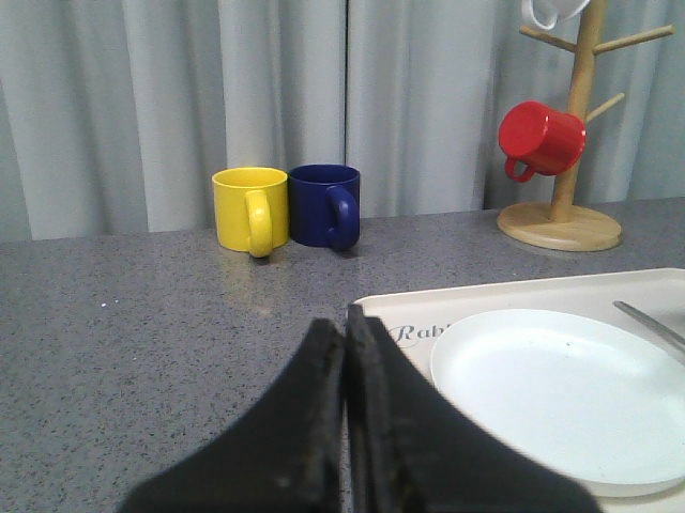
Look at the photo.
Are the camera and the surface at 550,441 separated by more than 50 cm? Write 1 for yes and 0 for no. 0
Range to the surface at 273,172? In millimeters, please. 650 mm
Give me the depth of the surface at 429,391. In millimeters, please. 84 mm
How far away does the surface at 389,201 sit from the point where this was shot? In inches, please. 28.7 in
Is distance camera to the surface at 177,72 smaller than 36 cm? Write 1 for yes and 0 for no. 0
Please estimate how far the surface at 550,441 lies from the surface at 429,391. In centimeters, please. 30.0 cm
